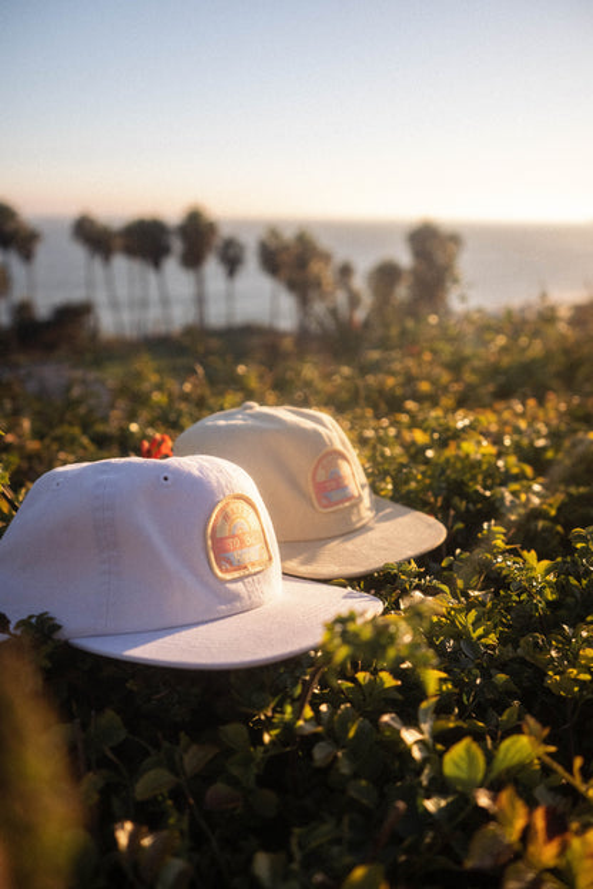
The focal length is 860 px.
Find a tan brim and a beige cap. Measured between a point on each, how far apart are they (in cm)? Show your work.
Tan brim: at (365, 544), depth ≈ 71.7 cm
Beige cap: at (314, 490), depth ≈ 72.3 cm
Offset in the image plane ≈ 6.2 cm
Depth offset = 72.3 − 71.7 = 0.6 cm
Straight-line distance = √(offset in the image plane² + depth offset²) = √(6.2² + 0.6²) = 6.2 cm
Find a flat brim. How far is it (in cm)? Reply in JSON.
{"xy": [241, 631], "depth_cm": 54.2}
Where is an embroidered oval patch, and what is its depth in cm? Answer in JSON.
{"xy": [237, 539], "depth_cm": 58.2}
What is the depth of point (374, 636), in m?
0.44
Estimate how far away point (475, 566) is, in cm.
67.6
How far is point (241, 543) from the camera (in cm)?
58.3
